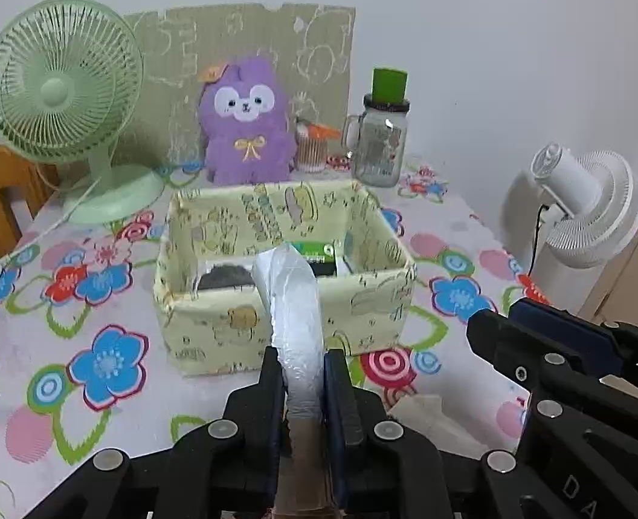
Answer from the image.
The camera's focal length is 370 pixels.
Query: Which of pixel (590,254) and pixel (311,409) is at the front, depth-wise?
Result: pixel (311,409)
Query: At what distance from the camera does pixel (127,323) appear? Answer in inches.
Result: 13.4 inches
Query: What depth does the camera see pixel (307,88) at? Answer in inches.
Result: 23.9 inches
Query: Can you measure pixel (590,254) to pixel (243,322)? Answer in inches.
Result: 28.9 inches
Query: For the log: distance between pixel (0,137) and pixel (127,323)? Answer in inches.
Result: 12.1 inches
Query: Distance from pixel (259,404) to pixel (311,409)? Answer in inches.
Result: 0.8 inches
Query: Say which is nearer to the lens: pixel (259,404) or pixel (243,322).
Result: pixel (259,404)
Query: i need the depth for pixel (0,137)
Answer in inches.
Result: 12.8 inches
